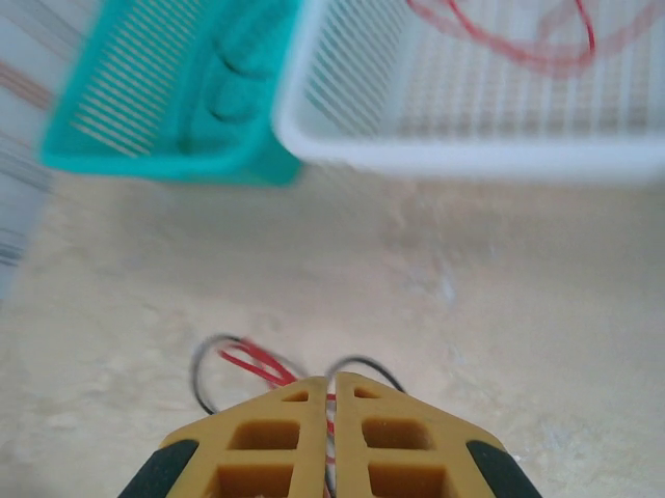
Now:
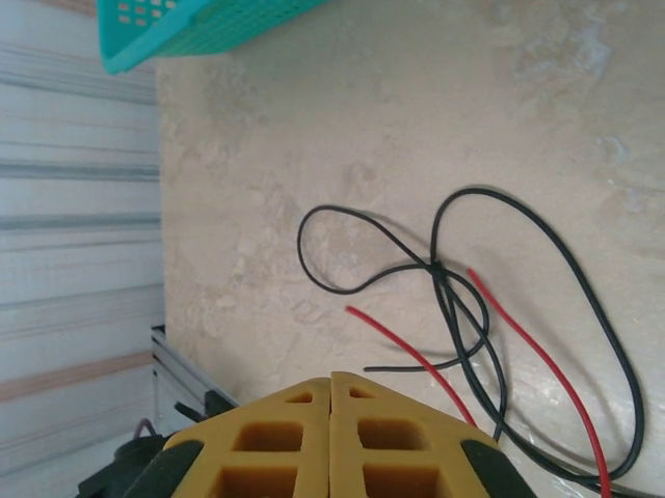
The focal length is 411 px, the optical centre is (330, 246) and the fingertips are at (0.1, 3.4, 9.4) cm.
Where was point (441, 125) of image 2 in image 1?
[345, 306]
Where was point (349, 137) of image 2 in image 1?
[266, 291]
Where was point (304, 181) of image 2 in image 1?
[211, 315]
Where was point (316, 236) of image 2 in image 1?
[211, 368]
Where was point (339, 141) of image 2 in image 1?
[255, 292]
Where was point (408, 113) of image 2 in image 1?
[322, 290]
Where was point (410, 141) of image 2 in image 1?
[320, 311]
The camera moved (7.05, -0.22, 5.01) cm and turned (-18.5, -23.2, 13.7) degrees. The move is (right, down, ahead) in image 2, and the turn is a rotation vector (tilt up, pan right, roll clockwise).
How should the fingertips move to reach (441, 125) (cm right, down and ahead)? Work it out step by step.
Match in image 1: (345, 306)
Lens distortion: small
Without the rotation = (345, 306) rotated by (18.5, 23.2, -13.7) degrees = (524, 143)
Parallax in x = 524 - 441 = 83 px
Pixels from centre = 524 - 330 = 194 px
Depth = (focal length × move right - pixels from centre × move ahead) / parallax = (411 × 7.05 - 194 × 5.01) / 83 = (2897.55 - 971.94) / 83 = 1925.61 / 83 = 23.2 cm
Right of the camera = (x - centre x) × depth / focal length = (441 - 330) × 23.2 / 411 = 6.3 cm
Down from the camera = (y - centre y) × depth / focal length = (125 - 246) × 23.2 / 411 = -6.8 cm
Offset = (right, down, depth) - fingertips = (6.3, -6.8, 23.2) - (0.1, 3.4, 9.4) = (6.2, -10.2, 13.8) cm
Between the fingers? no
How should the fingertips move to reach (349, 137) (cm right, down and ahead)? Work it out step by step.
Match in image 1: (266, 291)
Lens distortion: small
Without the rotation = (266, 291) rotated by (18.5, 23.2, -13.7) degrees = (432, 149)
Parallax in x = 432 - 349 = 83 px
Pixels from centre = 432 - 330 = 102 px
Depth = (focal length × move right - pixels from centre × move ahead) / parallax = (411 × 7.05 - 102 × 5.01) / 83 = (2897.55 - 511.02) / 83 = 2386.53 / 83 = 28.8 cm
Right of the camera = (x - centre x) × depth / focal length = (349 - 330) × 28.8 / 411 = 1.3 cm
Down from the camera = (y - centre y) × depth / focal length = (137 - 246) × 28.8 / 411 = -7.6 cm
Offset = (right, down, depth) - fingertips = (1.3, -7.6, 28.8) - (0.1, 3.4, 9.4) = (1.2, -11.0, 19.4) cm
Between the fingers? no
